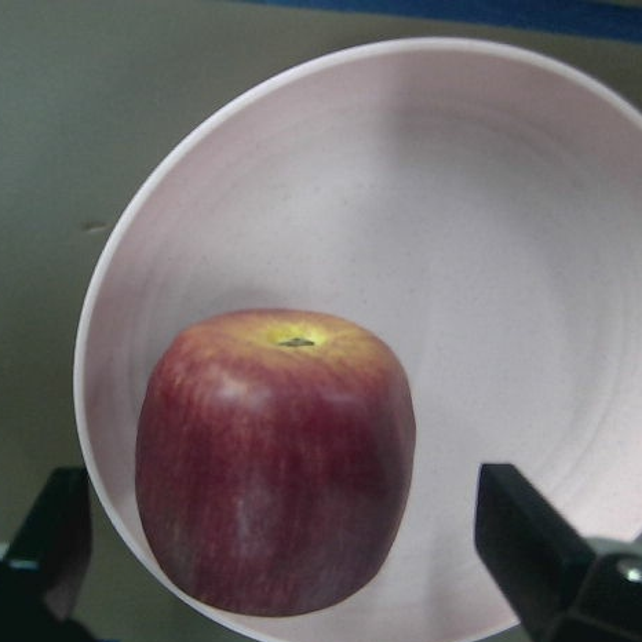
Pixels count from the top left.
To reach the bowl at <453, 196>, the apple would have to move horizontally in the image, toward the right.
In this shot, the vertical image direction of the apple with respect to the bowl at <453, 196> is down.
